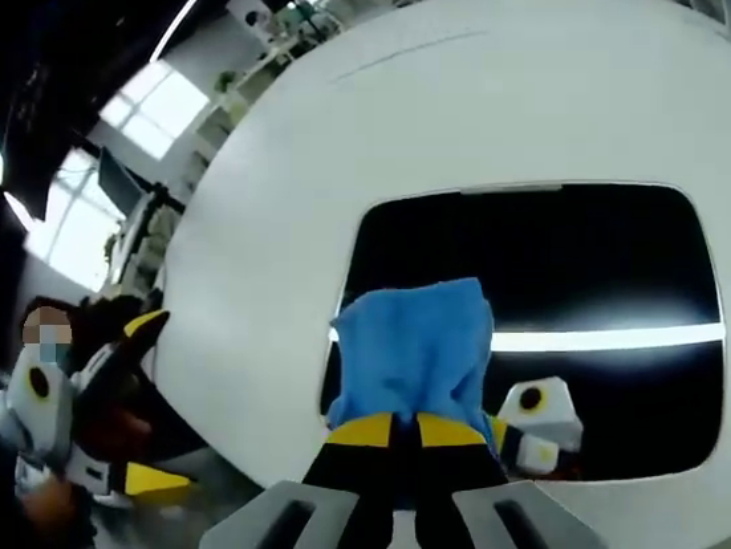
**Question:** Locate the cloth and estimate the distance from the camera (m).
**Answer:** (414, 344), 0.109 metres

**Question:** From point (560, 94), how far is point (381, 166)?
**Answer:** 0.182 metres

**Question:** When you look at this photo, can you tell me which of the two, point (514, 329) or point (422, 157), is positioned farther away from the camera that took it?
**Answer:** point (422, 157)

